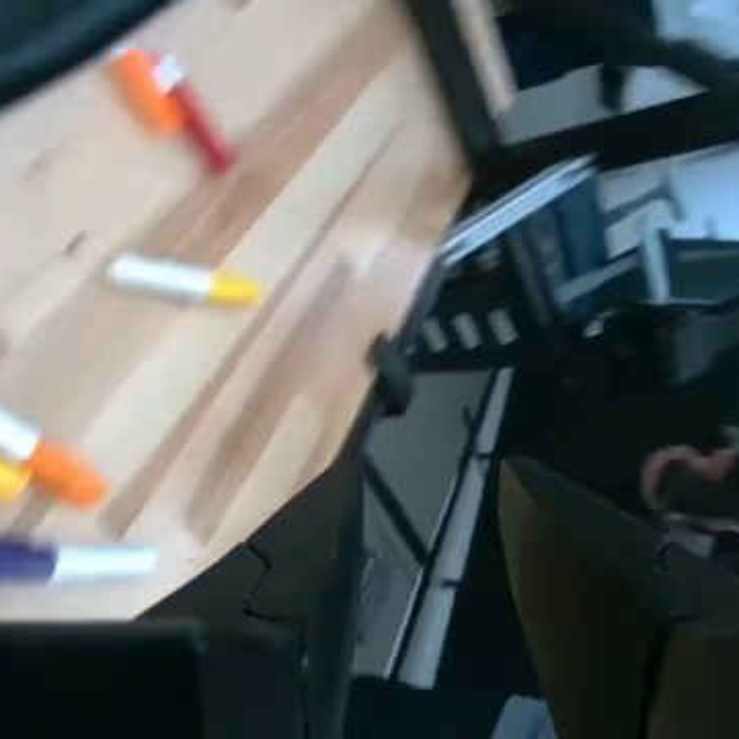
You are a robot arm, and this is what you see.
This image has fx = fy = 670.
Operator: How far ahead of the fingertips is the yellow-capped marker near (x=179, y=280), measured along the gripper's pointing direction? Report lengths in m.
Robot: 0.206 metres
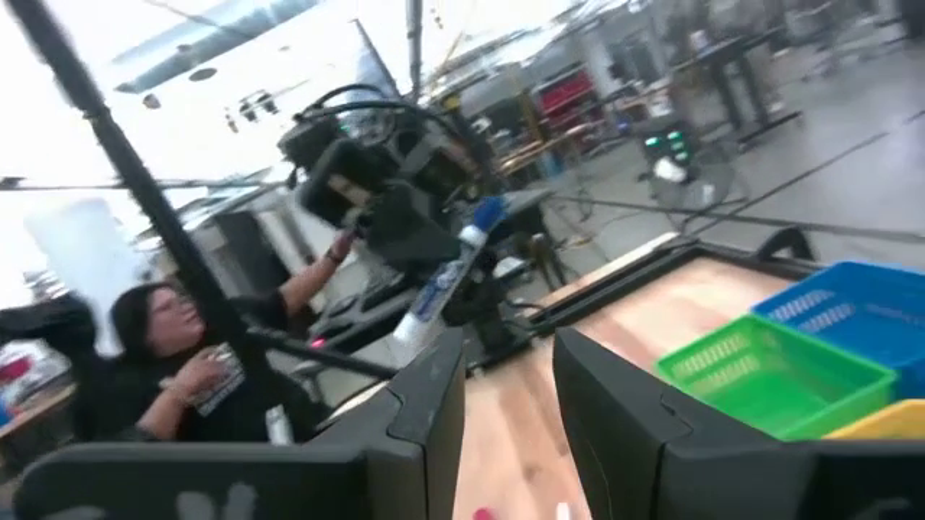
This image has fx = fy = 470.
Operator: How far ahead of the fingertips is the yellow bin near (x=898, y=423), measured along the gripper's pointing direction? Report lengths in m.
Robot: 0.143 metres
